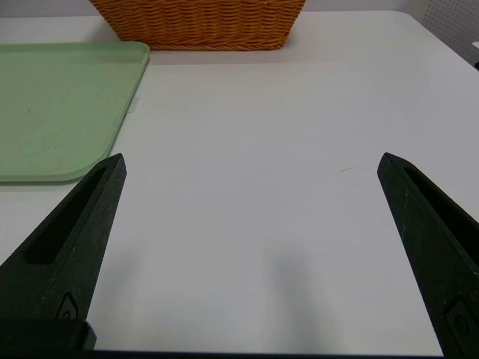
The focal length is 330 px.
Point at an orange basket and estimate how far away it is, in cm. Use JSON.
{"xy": [180, 22], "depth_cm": 41.3}
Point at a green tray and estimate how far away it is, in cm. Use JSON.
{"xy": [10, 110], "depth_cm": 33.8}
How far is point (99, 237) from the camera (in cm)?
10.3
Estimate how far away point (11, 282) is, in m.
0.072
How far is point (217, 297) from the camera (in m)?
0.187
